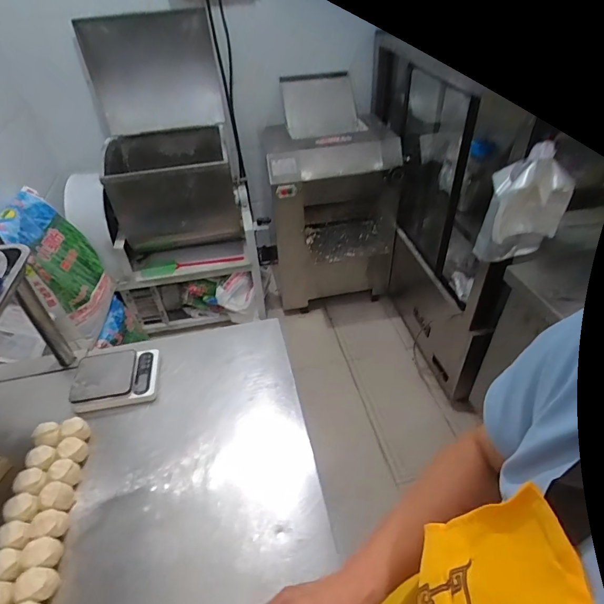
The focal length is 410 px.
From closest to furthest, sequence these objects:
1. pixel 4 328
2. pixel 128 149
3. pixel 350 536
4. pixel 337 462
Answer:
pixel 4 328
pixel 350 536
pixel 337 462
pixel 128 149

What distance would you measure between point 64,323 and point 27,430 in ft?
1.461

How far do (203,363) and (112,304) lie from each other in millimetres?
817

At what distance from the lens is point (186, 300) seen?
192.2 cm

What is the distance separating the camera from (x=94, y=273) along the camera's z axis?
4.810 feet

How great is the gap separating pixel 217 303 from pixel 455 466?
1594 millimetres

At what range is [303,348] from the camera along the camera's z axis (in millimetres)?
1835

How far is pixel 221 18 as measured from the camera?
7.052ft

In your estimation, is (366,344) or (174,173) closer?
(174,173)

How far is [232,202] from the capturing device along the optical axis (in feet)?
5.677

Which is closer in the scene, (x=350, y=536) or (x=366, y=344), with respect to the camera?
(x=350, y=536)

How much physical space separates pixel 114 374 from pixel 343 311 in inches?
50.48

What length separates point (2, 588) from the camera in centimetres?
58.2

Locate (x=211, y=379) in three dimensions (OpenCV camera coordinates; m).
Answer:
(-0.199, 0.170, 0.896)

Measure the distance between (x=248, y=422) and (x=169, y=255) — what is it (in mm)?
1271

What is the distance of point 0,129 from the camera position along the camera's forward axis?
1.631 meters

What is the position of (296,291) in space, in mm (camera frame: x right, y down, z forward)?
(-29, -54, 2129)

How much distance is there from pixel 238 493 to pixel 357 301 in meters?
1.448

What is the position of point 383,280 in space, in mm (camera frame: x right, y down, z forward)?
(385, -103, 1917)

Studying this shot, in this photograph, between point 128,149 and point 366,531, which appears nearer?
point 366,531

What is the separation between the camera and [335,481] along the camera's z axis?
1641 millimetres

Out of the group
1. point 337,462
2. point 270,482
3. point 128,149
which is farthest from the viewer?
point 128,149

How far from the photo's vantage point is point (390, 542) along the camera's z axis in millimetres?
432
